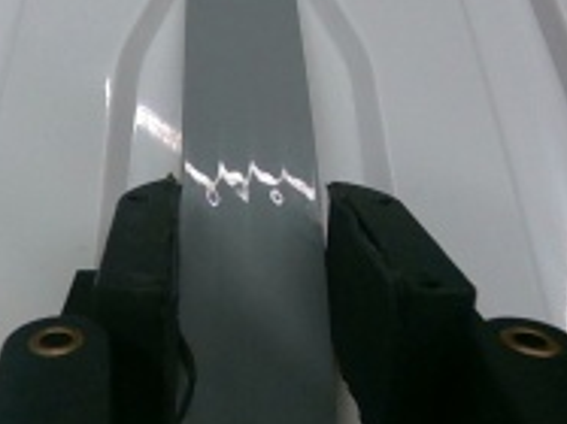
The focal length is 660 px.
Q: Check the photo: how much farther is the point at (x=244, y=386) than the point at (x=538, y=346) (centimeters)? Number only.
A: 2.8
Q: How far off is the point at (x=98, y=422) from whoever took this picture (centimeters)? Number only.
A: 5.7
Q: Tell me the distance between the point at (x=501, y=416) and the point at (x=244, y=386). [centimeters] Number only.
A: 4.5
Q: how far away is the point at (x=410, y=392) from the camera in this shot
[centimeters] Number only.
A: 8.0
Q: How far is the point at (x=410, y=392) from the point at (x=392, y=334) (centimeters)? Number only.
A: 0.8
